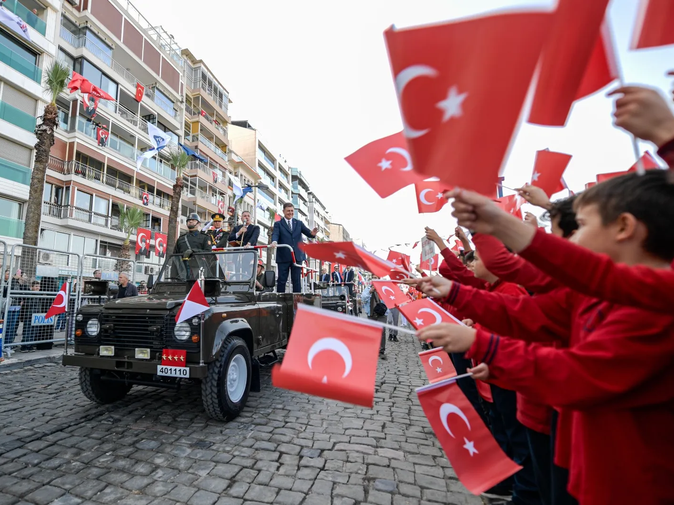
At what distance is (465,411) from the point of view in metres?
2.15

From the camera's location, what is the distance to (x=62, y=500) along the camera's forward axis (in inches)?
98.6

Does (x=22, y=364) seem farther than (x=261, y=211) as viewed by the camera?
No

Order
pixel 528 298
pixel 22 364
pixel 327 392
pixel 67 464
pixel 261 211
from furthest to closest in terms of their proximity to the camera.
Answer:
1. pixel 261 211
2. pixel 22 364
3. pixel 67 464
4. pixel 528 298
5. pixel 327 392

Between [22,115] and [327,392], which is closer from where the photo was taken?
[327,392]

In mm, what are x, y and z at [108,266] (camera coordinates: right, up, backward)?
(-6663, -394, -10504)

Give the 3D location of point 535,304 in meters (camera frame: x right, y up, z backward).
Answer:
(1.00, -0.26, -1.90)

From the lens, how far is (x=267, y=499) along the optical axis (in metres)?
2.58

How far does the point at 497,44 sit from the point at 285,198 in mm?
61851

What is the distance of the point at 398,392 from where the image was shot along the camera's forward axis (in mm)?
5637

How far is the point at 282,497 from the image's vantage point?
2616 millimetres

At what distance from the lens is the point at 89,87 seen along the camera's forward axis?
14270mm

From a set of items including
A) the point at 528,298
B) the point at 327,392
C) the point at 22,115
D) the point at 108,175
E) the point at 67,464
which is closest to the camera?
the point at 327,392

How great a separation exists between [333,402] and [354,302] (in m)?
8.03

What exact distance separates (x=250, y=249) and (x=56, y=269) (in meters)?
5.83

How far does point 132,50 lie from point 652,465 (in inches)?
1376

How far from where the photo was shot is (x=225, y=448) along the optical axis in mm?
3419

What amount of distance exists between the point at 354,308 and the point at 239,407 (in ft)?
29.2

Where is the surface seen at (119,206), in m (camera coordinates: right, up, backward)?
(-16.18, 3.39, -26.81)

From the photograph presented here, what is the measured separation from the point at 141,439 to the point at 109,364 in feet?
3.32

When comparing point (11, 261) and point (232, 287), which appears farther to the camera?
point (11, 261)

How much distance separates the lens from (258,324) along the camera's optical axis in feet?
16.7

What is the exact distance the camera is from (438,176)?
1.11 meters
